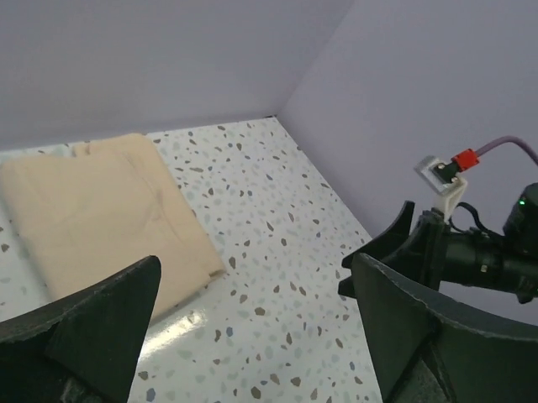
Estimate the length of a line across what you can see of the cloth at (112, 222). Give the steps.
Real span ≈ 25.3 cm
Endpoints: (35, 263), (177, 188)
Span in the image = √((177 − 35)² + (263 − 188)²) = 161 px
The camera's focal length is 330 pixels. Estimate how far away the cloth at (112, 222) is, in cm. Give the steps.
Depth = focal length × real span / span in the image = 330 × 25.3 / 161 = 51.9 cm
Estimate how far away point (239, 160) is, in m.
0.792
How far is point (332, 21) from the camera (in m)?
0.797
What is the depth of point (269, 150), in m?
0.876
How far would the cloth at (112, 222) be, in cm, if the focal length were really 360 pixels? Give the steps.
Depth = focal length × real span / span in the image = 360 × 25.3 / 161 = 56.6 cm
